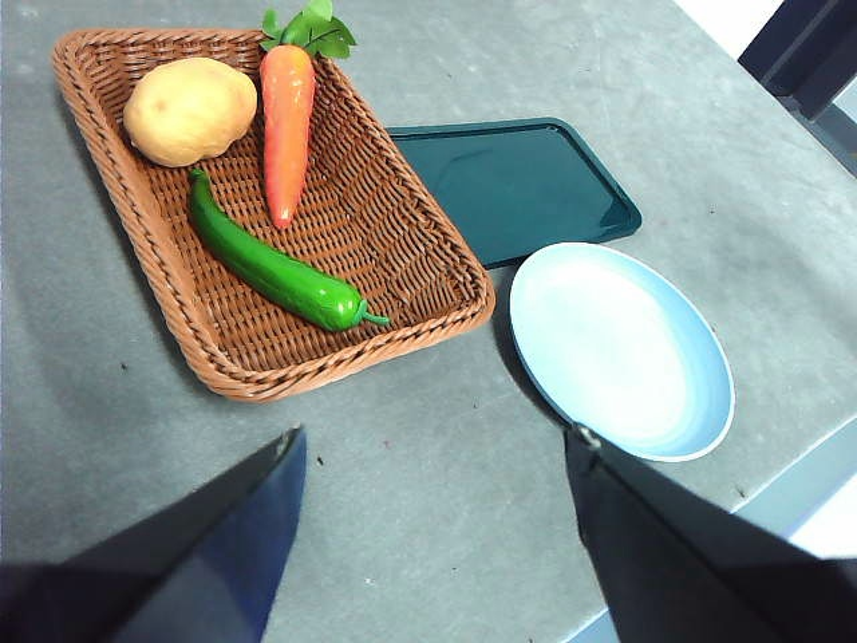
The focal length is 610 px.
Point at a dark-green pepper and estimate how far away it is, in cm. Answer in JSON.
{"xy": [319, 298], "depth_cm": 36.9}
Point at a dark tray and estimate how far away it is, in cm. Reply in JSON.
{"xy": [522, 186], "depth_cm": 57.7}
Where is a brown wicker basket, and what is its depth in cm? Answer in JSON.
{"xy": [370, 227], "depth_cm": 44.5}
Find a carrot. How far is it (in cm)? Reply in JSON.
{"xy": [314, 32], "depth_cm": 45.2}
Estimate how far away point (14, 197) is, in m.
0.379
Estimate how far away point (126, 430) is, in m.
0.326
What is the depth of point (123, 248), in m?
0.388
